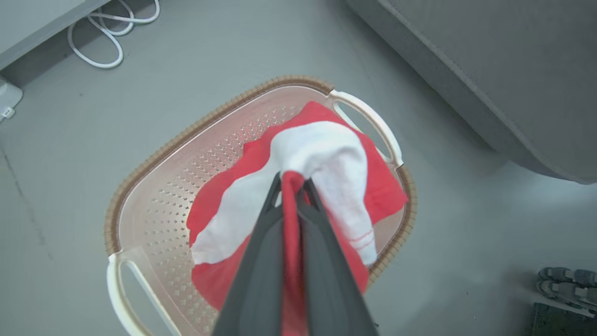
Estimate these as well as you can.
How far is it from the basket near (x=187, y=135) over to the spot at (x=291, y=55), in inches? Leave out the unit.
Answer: 11.5
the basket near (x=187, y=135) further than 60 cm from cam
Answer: No
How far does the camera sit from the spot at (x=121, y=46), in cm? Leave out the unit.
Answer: 43.4
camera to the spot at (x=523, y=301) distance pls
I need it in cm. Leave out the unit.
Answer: 34.9
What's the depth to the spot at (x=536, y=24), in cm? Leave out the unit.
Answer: 21.9
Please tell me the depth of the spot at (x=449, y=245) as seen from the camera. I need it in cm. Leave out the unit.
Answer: 36.9
